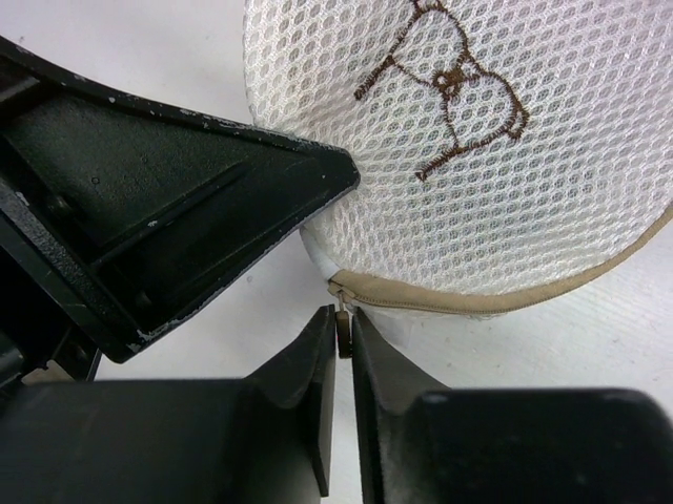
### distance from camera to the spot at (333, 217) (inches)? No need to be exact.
~6 inches.

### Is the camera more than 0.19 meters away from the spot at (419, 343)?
Yes.

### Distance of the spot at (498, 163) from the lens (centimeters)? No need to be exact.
~14 centimeters.

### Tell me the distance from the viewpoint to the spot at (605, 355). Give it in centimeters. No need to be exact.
~25 centimeters.

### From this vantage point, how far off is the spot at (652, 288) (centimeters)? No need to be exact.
~24 centimeters.

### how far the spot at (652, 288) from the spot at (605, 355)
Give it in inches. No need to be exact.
~2 inches.

